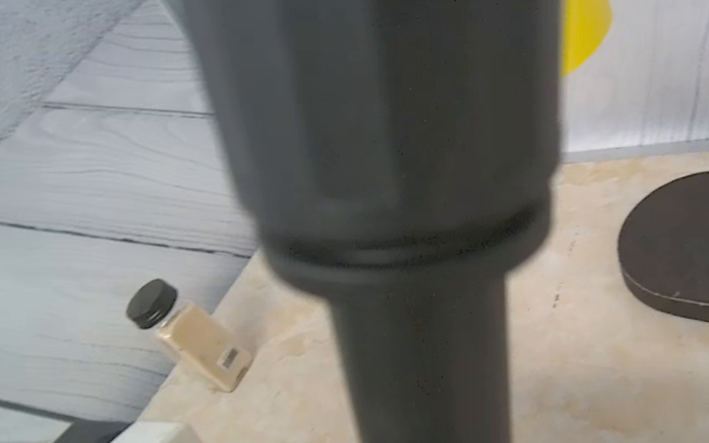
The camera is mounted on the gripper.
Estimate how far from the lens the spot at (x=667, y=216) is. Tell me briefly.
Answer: 38.9 cm or so.
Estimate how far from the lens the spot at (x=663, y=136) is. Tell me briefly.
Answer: 49.4 cm or so.
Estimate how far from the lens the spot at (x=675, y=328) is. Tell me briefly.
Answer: 34.2 cm or so.
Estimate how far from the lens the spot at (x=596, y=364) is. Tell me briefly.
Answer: 35.6 cm or so.
